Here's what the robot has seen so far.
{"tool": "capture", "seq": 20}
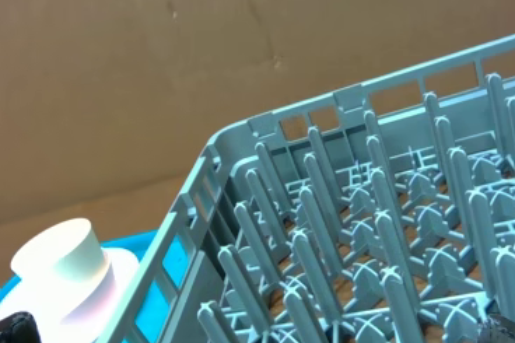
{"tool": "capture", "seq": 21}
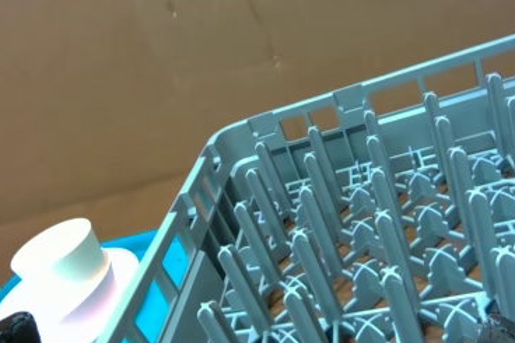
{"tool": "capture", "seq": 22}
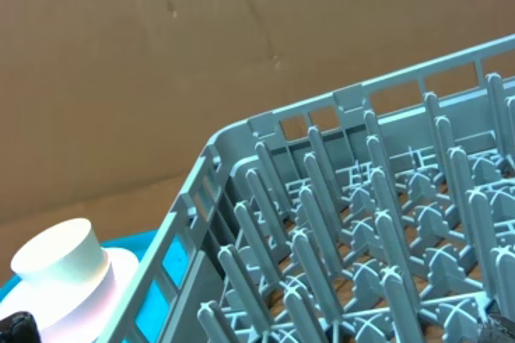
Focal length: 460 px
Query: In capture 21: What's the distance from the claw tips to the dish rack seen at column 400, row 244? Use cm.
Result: I'd put it at 22.9 cm.
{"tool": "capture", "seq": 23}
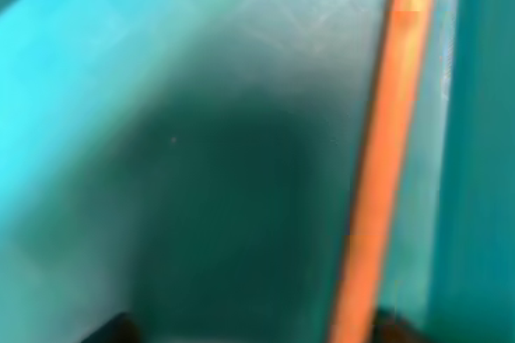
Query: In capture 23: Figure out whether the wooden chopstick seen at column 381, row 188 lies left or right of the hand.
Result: Confirmed: right.
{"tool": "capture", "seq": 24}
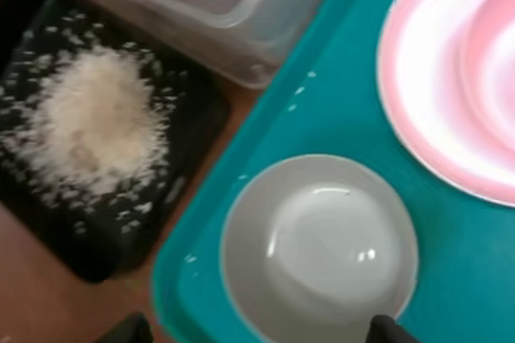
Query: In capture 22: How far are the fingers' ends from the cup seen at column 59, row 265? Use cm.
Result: Distance is 34.0 cm.
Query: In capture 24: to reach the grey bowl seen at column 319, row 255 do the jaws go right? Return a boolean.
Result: true
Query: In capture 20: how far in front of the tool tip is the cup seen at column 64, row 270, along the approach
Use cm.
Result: 24.7 cm from the fingertips.
